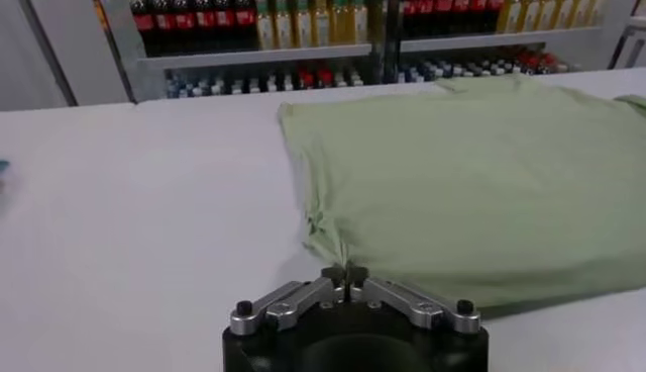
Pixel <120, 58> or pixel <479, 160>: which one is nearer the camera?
Pixel <479, 160>.
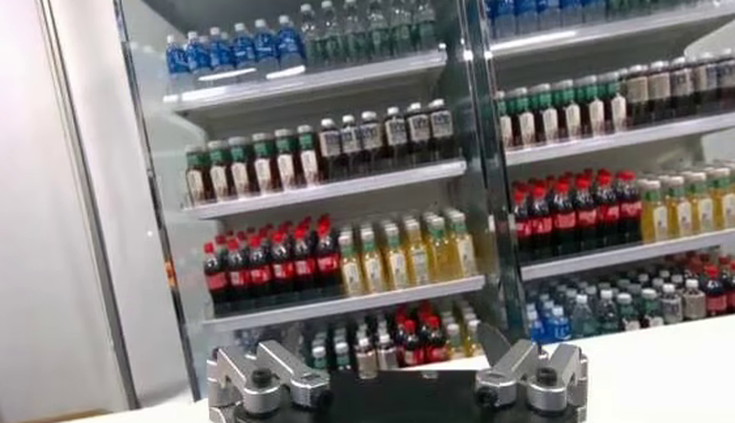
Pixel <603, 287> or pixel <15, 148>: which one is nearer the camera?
Pixel <603, 287>.
